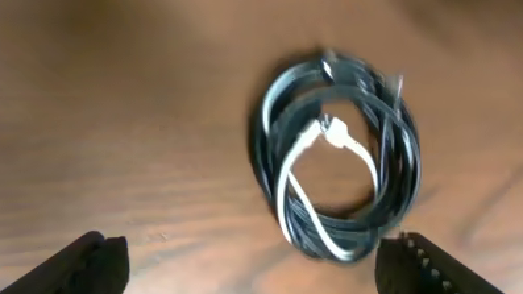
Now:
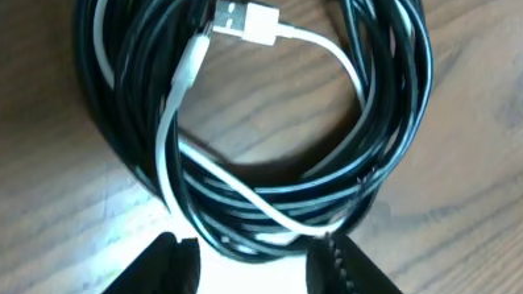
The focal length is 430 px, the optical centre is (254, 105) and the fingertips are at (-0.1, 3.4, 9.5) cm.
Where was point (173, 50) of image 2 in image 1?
[298, 128]
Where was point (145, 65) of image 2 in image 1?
[285, 129]
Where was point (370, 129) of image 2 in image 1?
[379, 207]
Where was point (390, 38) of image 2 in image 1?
[399, 163]
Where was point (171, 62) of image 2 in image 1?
[296, 133]
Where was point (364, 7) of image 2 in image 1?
[389, 141]
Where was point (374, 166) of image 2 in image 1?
[377, 225]
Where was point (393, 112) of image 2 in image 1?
[393, 201]
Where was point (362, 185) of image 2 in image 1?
[371, 233]
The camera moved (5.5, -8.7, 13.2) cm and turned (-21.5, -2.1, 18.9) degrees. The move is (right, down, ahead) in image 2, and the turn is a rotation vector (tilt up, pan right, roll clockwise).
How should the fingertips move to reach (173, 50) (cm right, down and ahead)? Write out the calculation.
In image 1: (298, 128)
Lens distortion: small
Without the rotation = (298, 128) rotated by (21.5, 2.1, -18.9) degrees = (295, -55)
Disparity in x = 295 - 173 = 122 px
Pixels from centre = 295 - 254 = 41 px
Depth = (focal length * move right - pixels from centre * move ahead) / disparity = (430 * 5.5 - 41 * 13.2) / 122 = (2365 - 541.2) / 122 = 1823.8 / 122 = 14.9 cm
Right of the camera = (x - centre x) * depth / focal length = (173 - 254) * 14.9 / 430 = -2.8 cm
Down from the camera = (y - centre y) * depth / focal length = (50 - 105) * 14.9 / 430 = -1.9 cm
Offset = (right, down, depth) - fingertips = (-2.8, -1.9, 14.9) - (-0.1, 3.4, 9.5) = (-2.7, -5.3, 5.4) cm
Between the fingers? no
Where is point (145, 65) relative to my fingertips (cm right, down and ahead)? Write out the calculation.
In image 1: (285, 129)
Lens distortion: small
Without the rotation = (285, 129) rotated by (21.5, 2.1, -18.9) degrees = (282, -50)
Disparity in x = 282 - 145 = 137 px
Pixels from centre = 282 - 254 = 28 px
Depth = (focal length * move right - pixels from centre * move ahead) / disparity = (430 * 5.5 - 28 * 13.2) / 137 = (2365 - 369.6) / 137 = 1995.4 / 137 = 14.6 cm
Right of the camera = (x - centre x) * depth / focal length = (145 - 254) * 14.6 / 430 = -3.7 cm
Down from the camera = (y - centre y) * depth / focal length = (65 - 105) * 14.6 / 430 = -1.4 cm
Offset = (right, down, depth) - fingertips = (-3.7, -1.4, 14.6) - (-0.1, 3.4, 9.5) = (-3.6, -4.8, 5.1) cm
Between the fingers? no
